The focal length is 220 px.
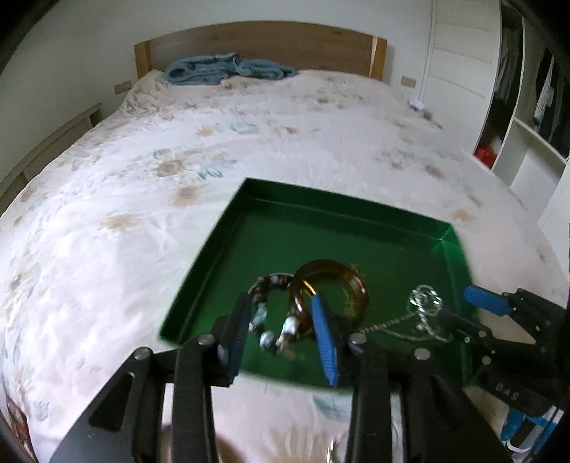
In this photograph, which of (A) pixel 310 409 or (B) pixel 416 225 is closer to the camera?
(A) pixel 310 409

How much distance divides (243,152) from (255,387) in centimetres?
38.6

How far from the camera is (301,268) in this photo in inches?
8.07

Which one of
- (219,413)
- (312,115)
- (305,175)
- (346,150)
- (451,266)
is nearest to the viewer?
(219,413)

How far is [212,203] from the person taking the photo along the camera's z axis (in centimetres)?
29.0

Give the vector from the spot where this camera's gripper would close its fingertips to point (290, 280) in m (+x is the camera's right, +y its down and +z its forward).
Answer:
(0.008, 0.003, 0.072)

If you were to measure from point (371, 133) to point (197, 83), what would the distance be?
39.03 inches

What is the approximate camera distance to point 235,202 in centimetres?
25.0

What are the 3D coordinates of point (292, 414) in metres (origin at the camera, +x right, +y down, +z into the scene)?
(0.008, 0.135, 0.130)

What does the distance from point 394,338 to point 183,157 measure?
45.0cm

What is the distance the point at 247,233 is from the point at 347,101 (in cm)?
90.8

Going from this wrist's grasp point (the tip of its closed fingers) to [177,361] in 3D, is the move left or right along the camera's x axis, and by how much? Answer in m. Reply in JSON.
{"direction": "left", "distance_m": 0.036}

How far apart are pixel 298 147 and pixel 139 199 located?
1.039ft

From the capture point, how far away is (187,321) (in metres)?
0.175

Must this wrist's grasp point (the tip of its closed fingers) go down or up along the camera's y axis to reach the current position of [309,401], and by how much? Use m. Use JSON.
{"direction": "down", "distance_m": 0.093}

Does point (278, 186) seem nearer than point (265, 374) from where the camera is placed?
No

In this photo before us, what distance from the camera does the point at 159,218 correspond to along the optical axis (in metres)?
0.266

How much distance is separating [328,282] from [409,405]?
0.557 feet

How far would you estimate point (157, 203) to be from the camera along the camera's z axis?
0.288m

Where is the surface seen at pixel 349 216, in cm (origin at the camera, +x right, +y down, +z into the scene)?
(8.9, -3.1, 28.0)

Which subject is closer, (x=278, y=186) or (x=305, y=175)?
(x=278, y=186)

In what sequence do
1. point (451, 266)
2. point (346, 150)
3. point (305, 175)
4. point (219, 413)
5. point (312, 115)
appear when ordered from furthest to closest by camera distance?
1. point (312, 115)
2. point (346, 150)
3. point (305, 175)
4. point (451, 266)
5. point (219, 413)

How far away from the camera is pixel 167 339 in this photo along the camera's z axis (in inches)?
5.69

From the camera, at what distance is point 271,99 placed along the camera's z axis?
758 millimetres

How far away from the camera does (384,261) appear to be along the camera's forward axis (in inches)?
9.40

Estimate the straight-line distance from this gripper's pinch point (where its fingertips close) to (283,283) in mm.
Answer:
75

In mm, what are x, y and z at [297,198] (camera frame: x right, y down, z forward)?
(20, -54, 282)
